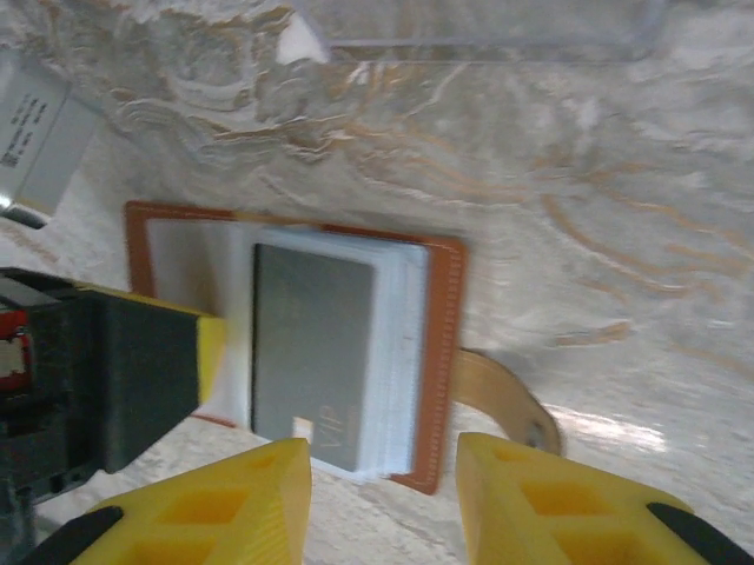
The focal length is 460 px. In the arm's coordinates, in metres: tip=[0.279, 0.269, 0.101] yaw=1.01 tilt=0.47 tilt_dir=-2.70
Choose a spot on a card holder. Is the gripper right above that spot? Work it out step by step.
Card holder: at (456, 373)
Going straight down, the gripper lands at: (473, 335)
Error right in the image: about -0.005 m
Error up in the image: about -0.015 m
Image right, in the arm's axes = (cos(yaw), sin(yaw)) = (cos(1.01), sin(1.01)) = (0.532, 0.847)
Image up, in the arm's axes = (-sin(yaw), cos(yaw)) = (-0.847, 0.532)
Move = error right * image right + error up * image up = -0.005 * (0.532, 0.847) + (-0.015) * (-0.847, 0.532) = (0.010, -0.012) m
Target = tip + move = (0.279, 0.269) + (0.010, -0.012) = (0.289, 0.257) m
Distance to move = sqrt(0.010^2 + (-0.012)^2) = 0.016 m
Lined up (within 0.02 m)? 0.016 < 0.02, so yes
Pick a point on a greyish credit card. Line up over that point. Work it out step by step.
Greyish credit card: at (312, 299)
Going straight down, the gripper lands at: (473, 335)
Error right in the image: about -0.058 m
Error up in the image: about 0.013 m
Image right, in the arm's axes = (cos(yaw), sin(yaw)) = (cos(1.01), sin(1.01)) = (0.532, 0.847)
Image up, in the arm's axes = (-sin(yaw), cos(yaw)) = (-0.847, 0.532)
Move = error right * image right + error up * image up = -0.058 * (0.532, 0.847) + 0.013 * (-0.847, 0.532) = (-0.042, -0.042) m
Target = tip + move = (0.279, 0.269) + (-0.042, -0.042) = (0.237, 0.227) m
Distance to move = sqrt((-0.042)^2 + (-0.042)^2) = 0.059 m
Lined up already (within 0.02 m)? 0.059 >= 0.02, so no
